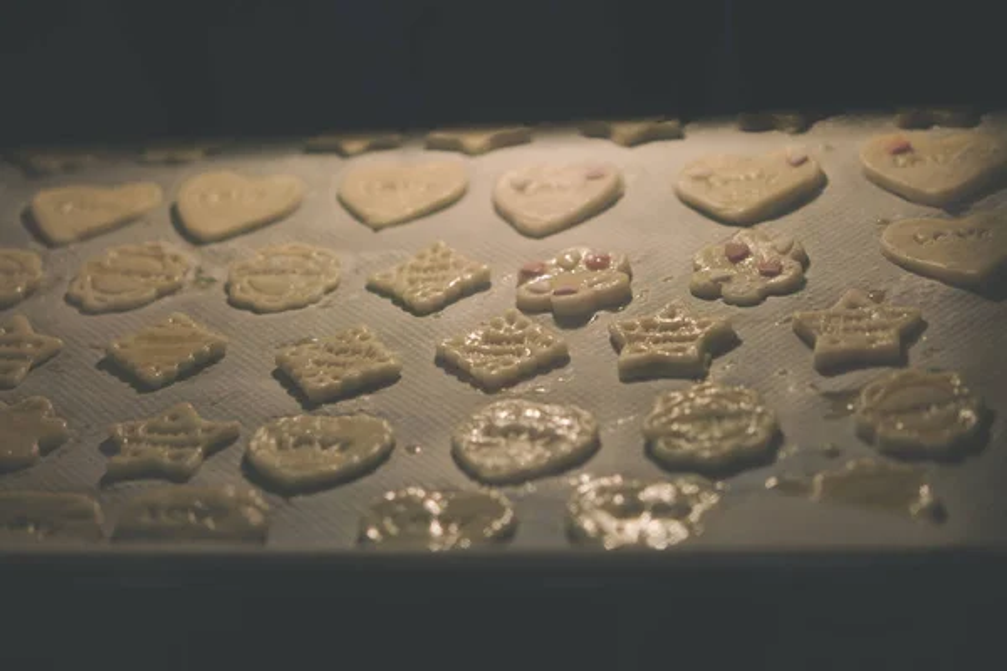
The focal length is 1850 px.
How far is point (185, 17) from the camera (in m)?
0.938
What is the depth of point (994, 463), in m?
0.674
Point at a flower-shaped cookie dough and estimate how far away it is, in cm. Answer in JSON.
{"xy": [749, 269], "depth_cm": 79.5}
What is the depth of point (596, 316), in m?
0.786
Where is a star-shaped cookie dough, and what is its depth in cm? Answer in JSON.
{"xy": [166, 443], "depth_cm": 73.1}
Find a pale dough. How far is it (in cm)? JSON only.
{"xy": [437, 520], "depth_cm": 68.2}
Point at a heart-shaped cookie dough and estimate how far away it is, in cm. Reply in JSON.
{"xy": [749, 185], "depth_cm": 84.8}
